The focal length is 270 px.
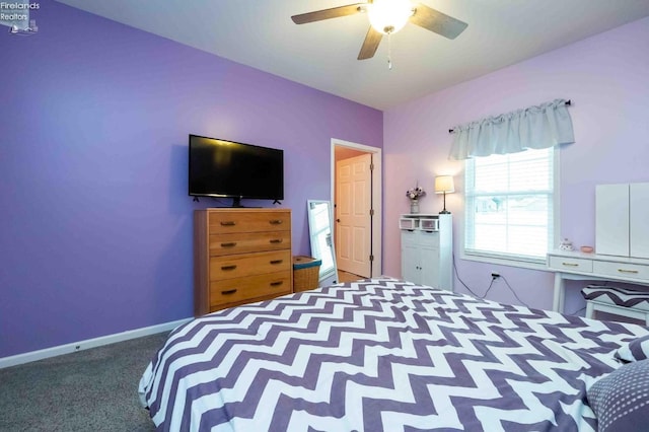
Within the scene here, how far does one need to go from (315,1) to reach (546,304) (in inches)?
137

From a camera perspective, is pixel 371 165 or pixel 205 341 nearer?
pixel 205 341

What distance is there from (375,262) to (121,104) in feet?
12.0

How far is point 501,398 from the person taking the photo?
2.50 feet

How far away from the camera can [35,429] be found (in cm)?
138

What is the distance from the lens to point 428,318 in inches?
52.2

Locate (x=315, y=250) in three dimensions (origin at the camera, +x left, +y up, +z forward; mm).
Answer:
(113, -459, 3559)

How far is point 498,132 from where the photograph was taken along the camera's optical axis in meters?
3.01

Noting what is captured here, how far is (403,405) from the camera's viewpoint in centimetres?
74

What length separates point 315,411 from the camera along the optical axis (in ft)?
2.35

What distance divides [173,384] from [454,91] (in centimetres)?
395

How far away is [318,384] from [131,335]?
7.66ft

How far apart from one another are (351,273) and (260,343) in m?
3.81

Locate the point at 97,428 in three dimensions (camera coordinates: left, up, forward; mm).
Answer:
(1166, -1093, 1395)

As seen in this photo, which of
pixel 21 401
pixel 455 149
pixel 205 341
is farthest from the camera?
pixel 455 149

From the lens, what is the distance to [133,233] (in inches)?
93.4

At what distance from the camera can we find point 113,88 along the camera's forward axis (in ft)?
7.46

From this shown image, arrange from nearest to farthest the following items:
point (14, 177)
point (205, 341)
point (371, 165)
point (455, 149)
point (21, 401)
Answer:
point (205, 341)
point (21, 401)
point (14, 177)
point (455, 149)
point (371, 165)

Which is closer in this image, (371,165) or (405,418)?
(405,418)

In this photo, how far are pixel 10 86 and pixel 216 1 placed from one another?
159 centimetres

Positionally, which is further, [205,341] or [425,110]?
[425,110]

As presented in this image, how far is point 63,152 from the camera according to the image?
82.5 inches

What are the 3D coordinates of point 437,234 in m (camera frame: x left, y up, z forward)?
(-1.37, -0.23, 3.29)
